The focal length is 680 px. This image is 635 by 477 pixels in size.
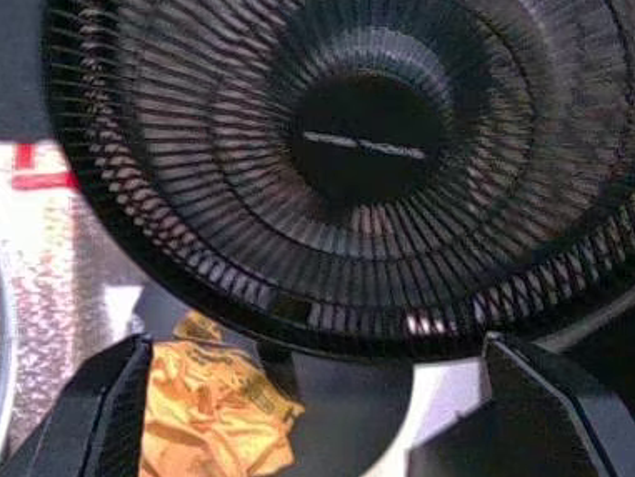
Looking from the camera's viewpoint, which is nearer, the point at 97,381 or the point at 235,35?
the point at 97,381

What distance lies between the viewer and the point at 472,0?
306 millimetres

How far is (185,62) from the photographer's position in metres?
0.329

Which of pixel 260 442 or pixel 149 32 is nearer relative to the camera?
pixel 149 32

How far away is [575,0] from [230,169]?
0.178 metres

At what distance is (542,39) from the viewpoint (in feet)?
1.028

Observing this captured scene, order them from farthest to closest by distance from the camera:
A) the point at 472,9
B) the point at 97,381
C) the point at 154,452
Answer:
the point at 154,452 > the point at 472,9 > the point at 97,381

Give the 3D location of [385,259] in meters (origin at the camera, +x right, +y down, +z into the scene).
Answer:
(0.037, 0.012, 0.375)

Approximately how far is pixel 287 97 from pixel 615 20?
0.482 ft

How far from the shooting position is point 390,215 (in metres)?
0.362

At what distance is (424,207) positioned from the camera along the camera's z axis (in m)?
0.357

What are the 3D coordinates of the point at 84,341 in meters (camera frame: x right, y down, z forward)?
(-0.231, 0.102, 0.647)

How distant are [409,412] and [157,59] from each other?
1.621 feet

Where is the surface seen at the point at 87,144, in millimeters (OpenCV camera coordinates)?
(-117, -48, 336)

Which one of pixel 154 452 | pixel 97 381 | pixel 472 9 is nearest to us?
pixel 97 381

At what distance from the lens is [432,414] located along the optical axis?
2.311 ft

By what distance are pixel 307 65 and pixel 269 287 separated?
12.6 cm

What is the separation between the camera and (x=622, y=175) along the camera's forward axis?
1.120 feet

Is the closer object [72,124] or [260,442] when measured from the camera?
[72,124]

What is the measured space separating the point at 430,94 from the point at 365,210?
0.070 metres

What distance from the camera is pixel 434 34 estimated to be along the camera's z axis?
0.313 metres

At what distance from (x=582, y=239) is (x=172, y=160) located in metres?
0.215

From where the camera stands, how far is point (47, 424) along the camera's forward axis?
81mm
